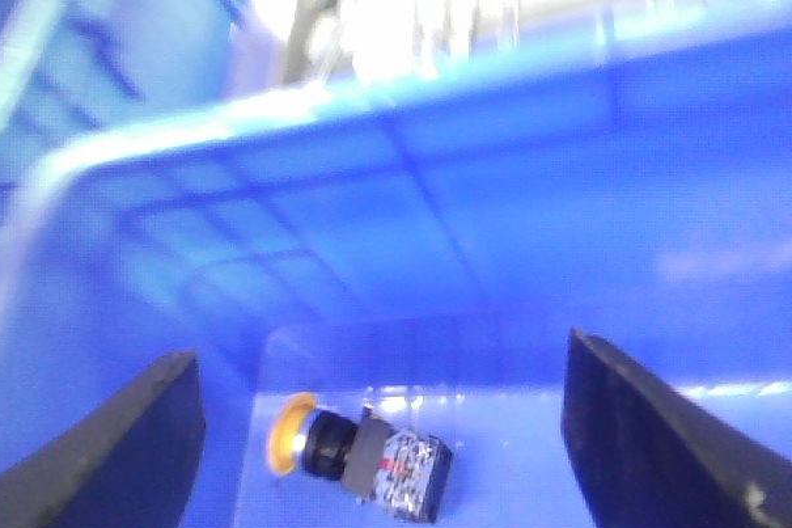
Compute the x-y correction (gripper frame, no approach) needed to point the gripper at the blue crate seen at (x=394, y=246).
Right by 7 mm, down by 42 mm
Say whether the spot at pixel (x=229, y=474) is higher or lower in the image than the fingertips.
Lower
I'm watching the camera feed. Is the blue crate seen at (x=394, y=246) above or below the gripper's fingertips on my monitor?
Above
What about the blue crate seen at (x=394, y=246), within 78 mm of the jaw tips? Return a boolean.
False
